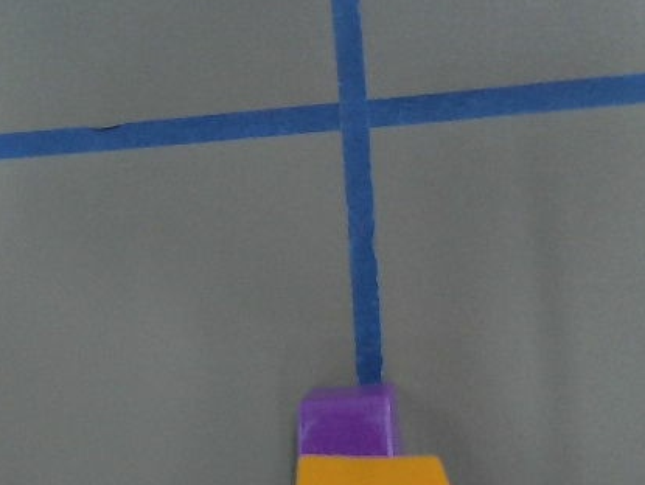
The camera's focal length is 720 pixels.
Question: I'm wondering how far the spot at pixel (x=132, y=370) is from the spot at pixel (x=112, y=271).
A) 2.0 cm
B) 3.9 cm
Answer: B) 3.9 cm

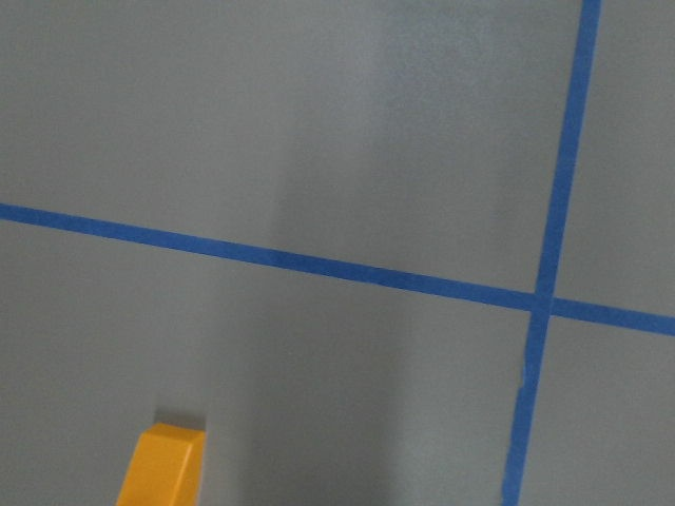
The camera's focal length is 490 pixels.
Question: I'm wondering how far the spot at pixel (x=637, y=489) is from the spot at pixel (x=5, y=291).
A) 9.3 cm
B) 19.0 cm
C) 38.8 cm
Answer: C) 38.8 cm

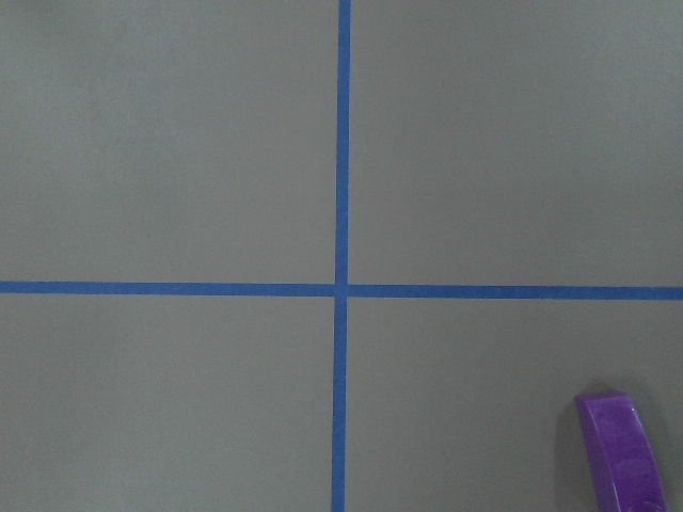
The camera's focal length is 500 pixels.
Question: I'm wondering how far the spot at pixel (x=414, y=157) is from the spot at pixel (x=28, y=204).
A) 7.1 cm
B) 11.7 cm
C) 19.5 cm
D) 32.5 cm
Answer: D) 32.5 cm

